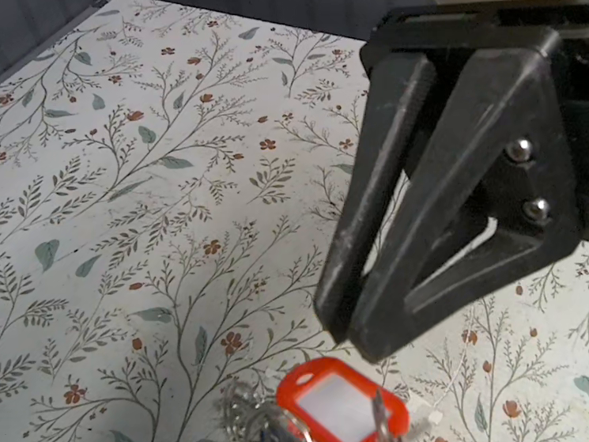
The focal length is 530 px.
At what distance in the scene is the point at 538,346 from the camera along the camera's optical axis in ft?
1.233

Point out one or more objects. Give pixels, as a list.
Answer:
- orange-red tag [341, 417]

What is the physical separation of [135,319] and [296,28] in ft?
1.353

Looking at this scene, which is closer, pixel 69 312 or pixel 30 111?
pixel 69 312

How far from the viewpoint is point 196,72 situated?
645mm

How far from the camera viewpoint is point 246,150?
0.550 m

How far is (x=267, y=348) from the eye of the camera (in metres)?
0.407

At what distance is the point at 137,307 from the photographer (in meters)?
0.445

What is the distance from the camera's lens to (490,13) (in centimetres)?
14.8

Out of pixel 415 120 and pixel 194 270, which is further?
pixel 194 270

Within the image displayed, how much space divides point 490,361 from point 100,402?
0.272 m

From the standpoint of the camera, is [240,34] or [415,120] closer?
[415,120]

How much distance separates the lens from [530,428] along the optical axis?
13.45 inches

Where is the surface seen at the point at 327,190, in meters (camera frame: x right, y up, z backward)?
(0.036, 0.027, -0.502)

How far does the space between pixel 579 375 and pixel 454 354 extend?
9.0cm

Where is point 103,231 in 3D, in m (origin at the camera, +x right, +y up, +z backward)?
(-0.157, -0.007, -0.502)

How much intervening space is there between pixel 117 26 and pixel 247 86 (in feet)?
0.718

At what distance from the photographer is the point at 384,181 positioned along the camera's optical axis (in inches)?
5.98
